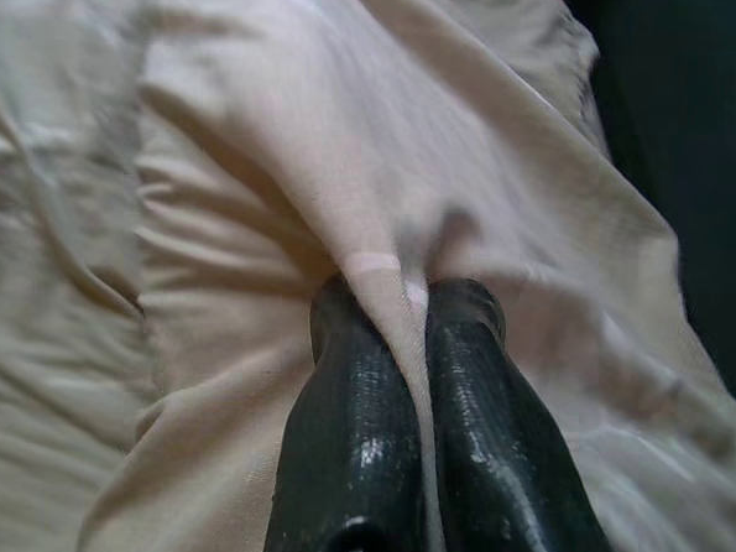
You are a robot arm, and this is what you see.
<question>am i right that the surface at (97, 352) is further from camera than the surface at (437, 349)</question>
<answer>yes</answer>
<question>Depth check: is the surface at (19, 451) in front of the surface at (433, 375) from the camera's point of view?</question>
<answer>no</answer>
<question>Next, the distance between the surface at (97, 352) and the surface at (433, 375).</question>
<answer>297 mm</answer>
<question>From this vantage point, how far off is the surface at (37, 336)?</question>
<answer>294 mm</answer>
<question>Range to the surface at (5, 537)?</question>
<answer>252 mm</answer>
<question>Could you estimate how far the surface at (0, 328) is from the camera?</question>
<answer>287 mm</answer>
